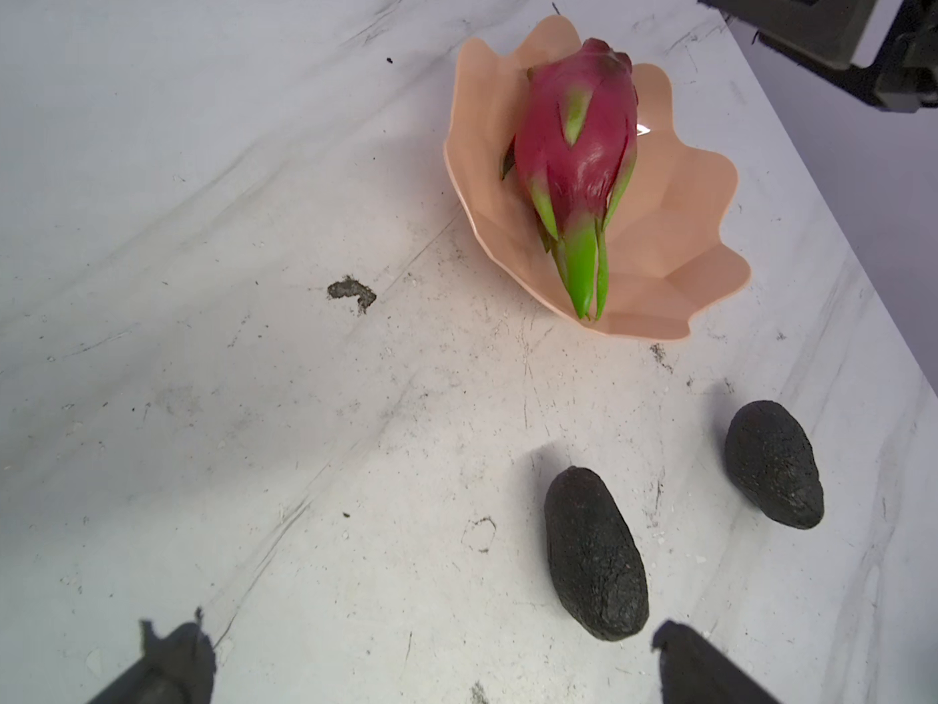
the blackish bumpy oval fruit located at (594,560) - width - 5.0 cm
the peach-pink scalloped bowl depth value - 35.7 cm
